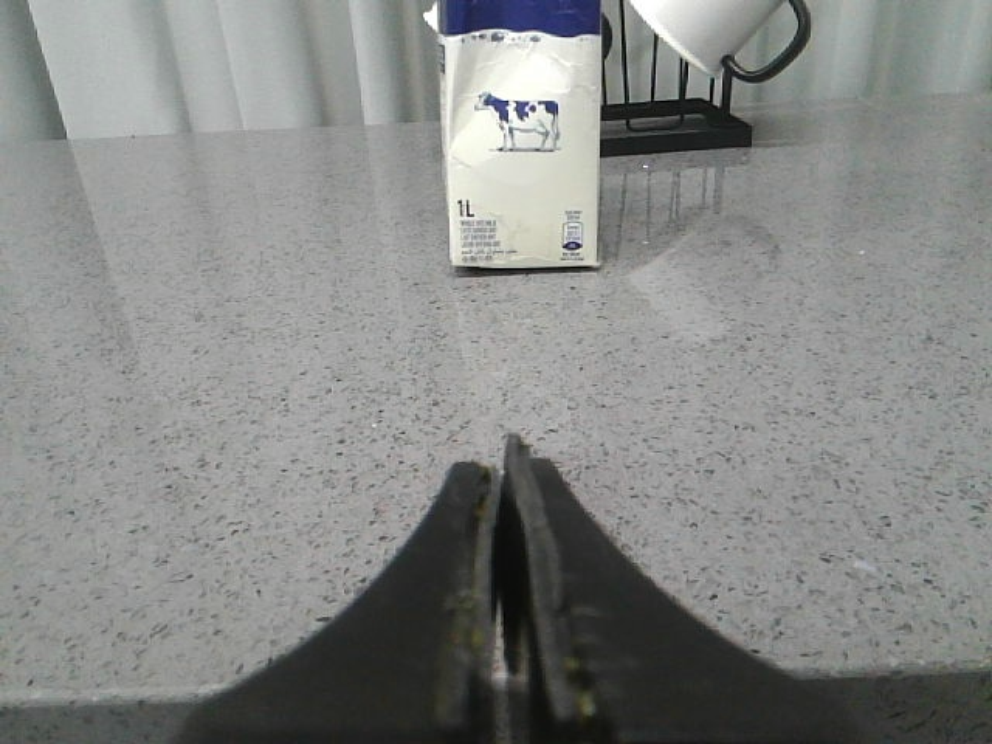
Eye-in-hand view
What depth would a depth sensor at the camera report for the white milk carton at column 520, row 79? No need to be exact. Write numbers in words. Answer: Thirty-four centimetres
